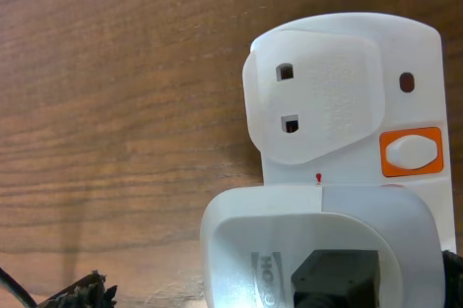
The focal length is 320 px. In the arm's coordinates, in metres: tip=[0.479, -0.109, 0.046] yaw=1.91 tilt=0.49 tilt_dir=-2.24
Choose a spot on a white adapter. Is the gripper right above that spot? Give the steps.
White adapter: at (345, 89)
Going straight down, the gripper lands at: (255, 293)
Offset right in the image: about 0.025 m
Offset up in the image: about 0.064 m
Image right, in the arm's axes = (cos(yaw), sin(yaw)) = (cos(1.91), sin(1.91)) = (-0.333, 0.943)
Image up, in the arm's axes = (-sin(yaw), cos(yaw)) = (-0.943, -0.333)
Move = offset right * image right + offset up * image up = 0.025 * (-0.333, 0.943) + 0.064 * (-0.943, -0.333) = (-0.069, 0.002) m
Goal = tip + move = (0.479, -0.109) + (-0.069, 0.002) = (0.410, -0.107) m
Length of the move = sqrt((-0.069)^2 + 0.002^2) = 0.069 m
Lined up (within 0.02 m)? 0.069 >= 0.02, so no
